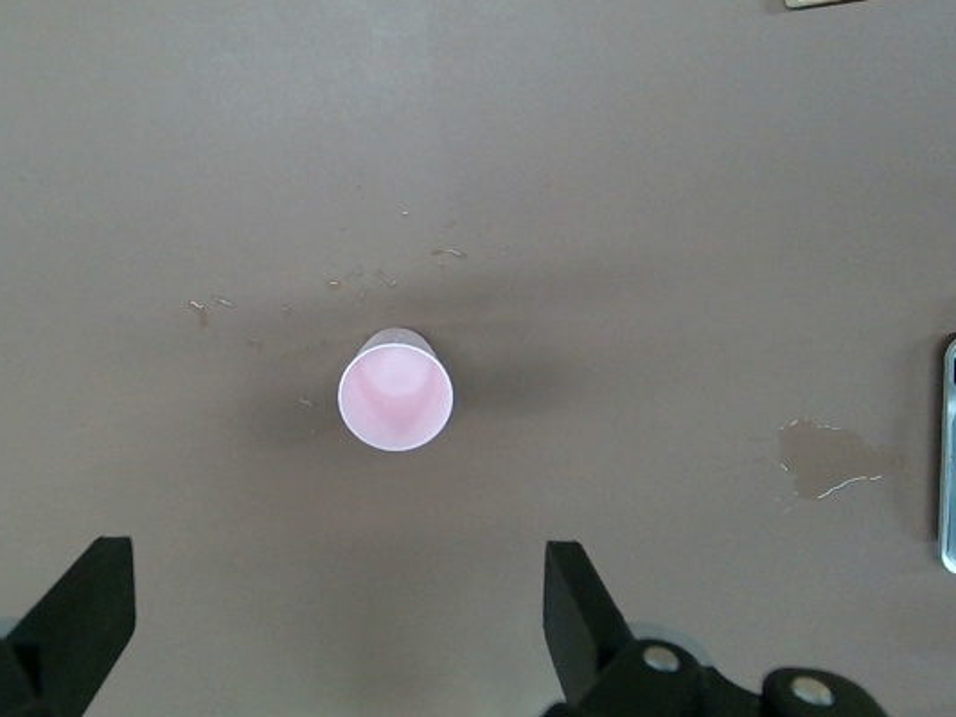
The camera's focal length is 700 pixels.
Q1. How far apart are the fingertips and the pink cup?
A) 124mm B) 380mm C) 217mm D) 664mm
A1. B)

